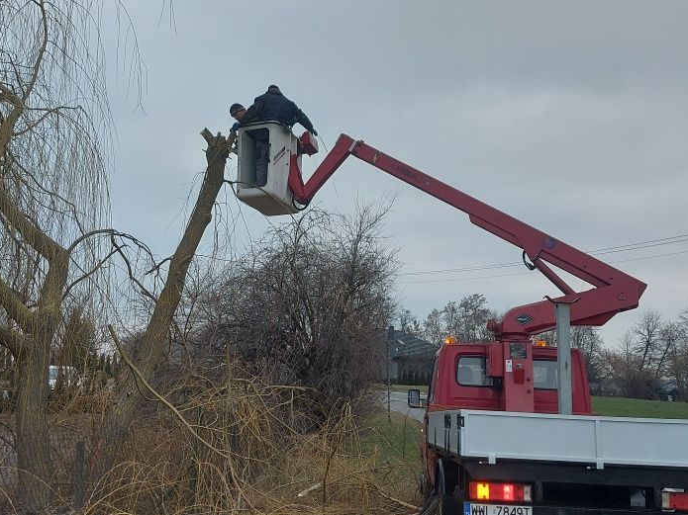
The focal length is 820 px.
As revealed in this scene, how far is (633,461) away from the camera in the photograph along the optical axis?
6202mm

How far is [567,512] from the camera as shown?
20.6 ft

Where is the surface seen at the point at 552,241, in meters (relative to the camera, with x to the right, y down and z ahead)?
(2.14, -0.16, 8.52)

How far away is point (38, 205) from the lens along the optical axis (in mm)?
4515

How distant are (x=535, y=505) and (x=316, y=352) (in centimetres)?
719

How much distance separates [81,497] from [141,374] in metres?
0.87

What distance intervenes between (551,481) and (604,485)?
0.44 metres

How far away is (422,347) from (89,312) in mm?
25859

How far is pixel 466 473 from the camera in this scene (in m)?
6.42

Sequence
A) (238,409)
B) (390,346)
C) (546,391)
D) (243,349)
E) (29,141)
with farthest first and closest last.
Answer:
(390,346) > (243,349) > (546,391) > (238,409) > (29,141)

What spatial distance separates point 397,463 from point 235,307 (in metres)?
3.57

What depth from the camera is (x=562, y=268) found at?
27.9ft

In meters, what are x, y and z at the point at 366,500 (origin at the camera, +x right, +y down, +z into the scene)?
(0.20, 2.20, 7.38)

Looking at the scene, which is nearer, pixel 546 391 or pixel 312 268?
pixel 546 391

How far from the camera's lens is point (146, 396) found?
544 cm

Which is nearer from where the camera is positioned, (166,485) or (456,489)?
(166,485)

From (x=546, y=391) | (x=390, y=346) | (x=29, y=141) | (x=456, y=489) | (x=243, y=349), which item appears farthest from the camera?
(x=390, y=346)

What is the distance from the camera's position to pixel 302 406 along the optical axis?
10.2 metres

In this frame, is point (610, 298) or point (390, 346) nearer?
point (610, 298)

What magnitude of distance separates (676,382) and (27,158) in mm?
53423

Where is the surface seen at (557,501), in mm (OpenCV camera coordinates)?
(1694, 1944, 6595)

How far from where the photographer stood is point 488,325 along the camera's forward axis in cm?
914

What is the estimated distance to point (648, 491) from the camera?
644 cm
